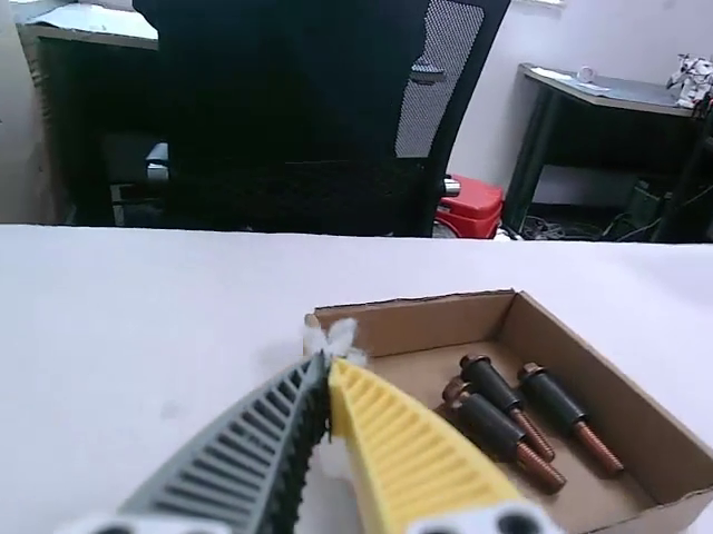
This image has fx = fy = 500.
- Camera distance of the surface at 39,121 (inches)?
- about 46.7 in
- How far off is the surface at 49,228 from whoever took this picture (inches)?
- about 16.3 in
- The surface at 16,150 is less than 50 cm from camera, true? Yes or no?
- no
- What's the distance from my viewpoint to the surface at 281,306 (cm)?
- about 36.1 cm
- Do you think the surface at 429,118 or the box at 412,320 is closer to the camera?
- the box at 412,320
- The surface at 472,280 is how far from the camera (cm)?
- about 43.2 cm
